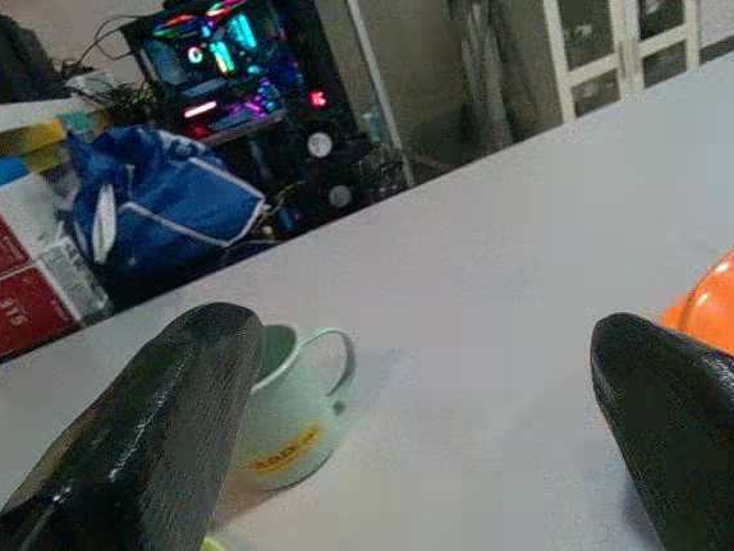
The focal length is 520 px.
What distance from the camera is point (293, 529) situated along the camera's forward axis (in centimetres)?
29.0

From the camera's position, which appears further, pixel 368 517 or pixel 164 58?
pixel 164 58

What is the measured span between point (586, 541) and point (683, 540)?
18.3 centimetres

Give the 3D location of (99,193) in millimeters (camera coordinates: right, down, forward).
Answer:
(-398, -122, 794)

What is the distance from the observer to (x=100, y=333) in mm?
680

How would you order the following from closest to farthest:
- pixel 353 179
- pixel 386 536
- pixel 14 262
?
pixel 386 536, pixel 14 262, pixel 353 179

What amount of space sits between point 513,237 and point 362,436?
0.269 meters

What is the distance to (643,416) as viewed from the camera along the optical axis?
0.260 ft

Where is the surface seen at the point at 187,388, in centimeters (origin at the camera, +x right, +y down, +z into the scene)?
(-2.4, 1.5, 7.0)

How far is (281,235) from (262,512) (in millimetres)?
679

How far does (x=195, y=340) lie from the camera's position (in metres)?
0.078

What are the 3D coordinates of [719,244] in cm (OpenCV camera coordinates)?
(26.4, -2.3, 38.0)

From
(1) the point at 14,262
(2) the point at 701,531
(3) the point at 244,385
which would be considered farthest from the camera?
(1) the point at 14,262

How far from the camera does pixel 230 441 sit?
8.8 cm

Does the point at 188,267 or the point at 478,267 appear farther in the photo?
the point at 188,267

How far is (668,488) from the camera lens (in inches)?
2.89

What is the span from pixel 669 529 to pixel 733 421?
2.4 cm

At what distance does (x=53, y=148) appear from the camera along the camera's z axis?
0.847 m

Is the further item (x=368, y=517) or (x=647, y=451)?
(x=368, y=517)

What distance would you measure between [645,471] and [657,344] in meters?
0.021

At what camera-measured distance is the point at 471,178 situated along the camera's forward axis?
72.7 cm

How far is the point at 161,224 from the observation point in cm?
80.8

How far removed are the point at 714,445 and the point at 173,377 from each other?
69 millimetres
